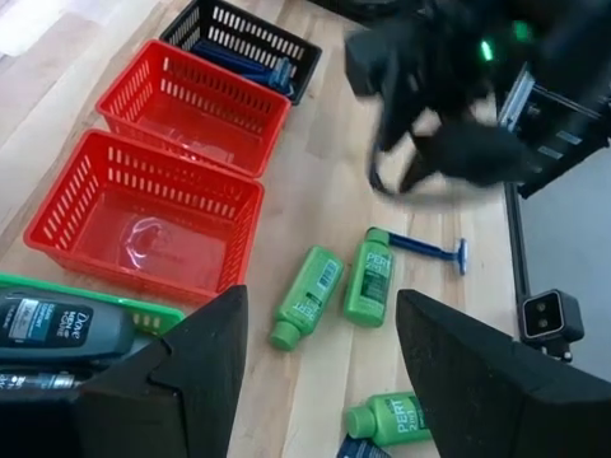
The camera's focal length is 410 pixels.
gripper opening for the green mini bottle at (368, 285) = 1.5 inches
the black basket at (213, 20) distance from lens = 19.1 inches
